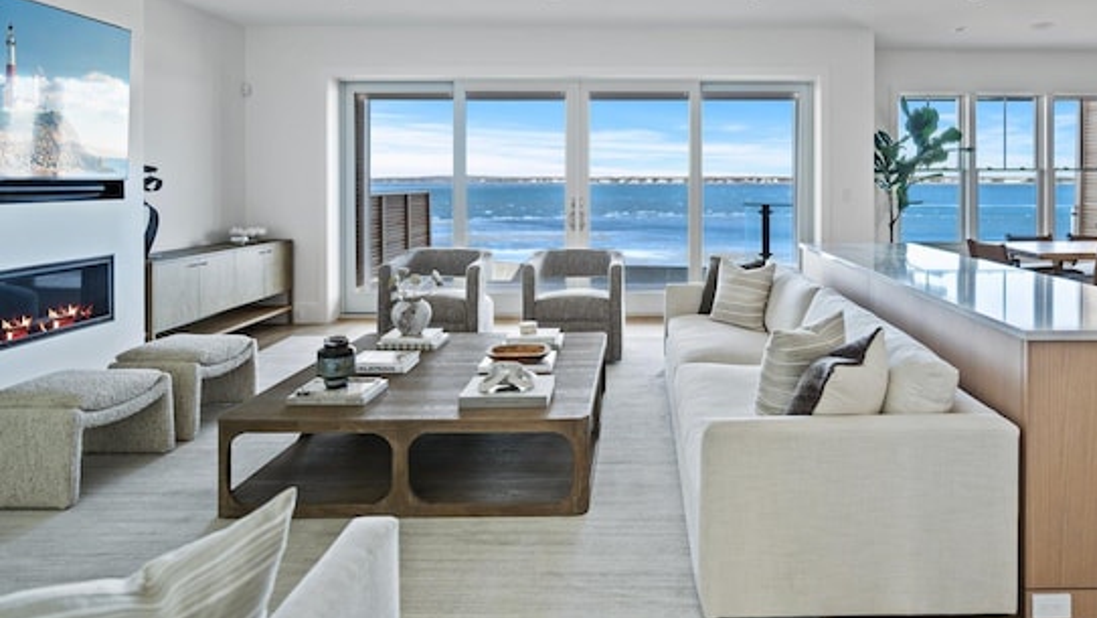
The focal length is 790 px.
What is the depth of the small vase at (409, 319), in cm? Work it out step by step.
Edge pixels: (391, 316), (432, 316)
True size ≈ 21.6 cm
Size in the image = 432 - 391 = 41 px
Depth = focal length · true size / size in the image = 790 · 21.6 / 41 = 416.2 cm
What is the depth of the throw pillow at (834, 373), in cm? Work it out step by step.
Edge pixels: (797, 385), (888, 384)
True size ≈ 27.1 cm
Size in the image = √((888 - 797)² + (385 - 384)²) = 91 px
Depth = focal length · true size / size in the image = 790 · 27.1 / 91 = 235.3 cm
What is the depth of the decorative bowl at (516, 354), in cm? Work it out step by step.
Edge pixels: (489, 351), (549, 353)
True size ≈ 28.7 cm
Size in the image = √((549 - 489)² + (353 - 351)²) = 60 px
Depth = focal length · true size / size in the image = 790 · 28.7 / 60 = 377.9 cm
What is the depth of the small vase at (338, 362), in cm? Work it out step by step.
Edge pixels: (335, 334), (335, 390)
True size ≈ 22.8 cm
Size in the image = 390 - 334 = 56 px
Depth = focal length · true size / size in the image = 790 · 22.8 / 56 = 321.6 cm
